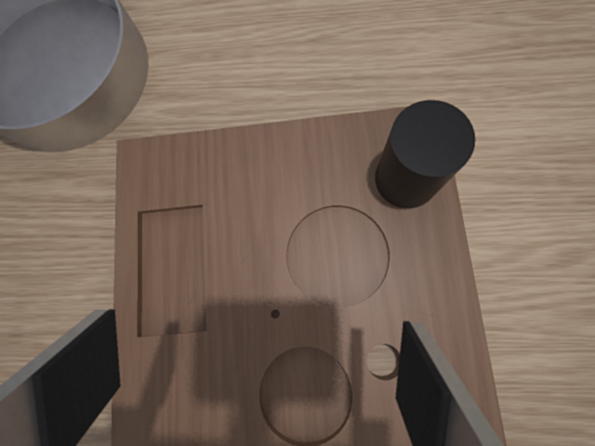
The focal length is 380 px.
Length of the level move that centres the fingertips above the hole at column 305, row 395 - 2.8 centimetres
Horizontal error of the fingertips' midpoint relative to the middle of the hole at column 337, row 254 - 4.4 centimetres
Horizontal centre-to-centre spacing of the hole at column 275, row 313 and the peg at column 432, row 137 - 9.2 centimetres
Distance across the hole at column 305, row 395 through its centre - 4.2 centimetres
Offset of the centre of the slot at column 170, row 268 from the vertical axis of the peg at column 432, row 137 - 12.5 centimetres
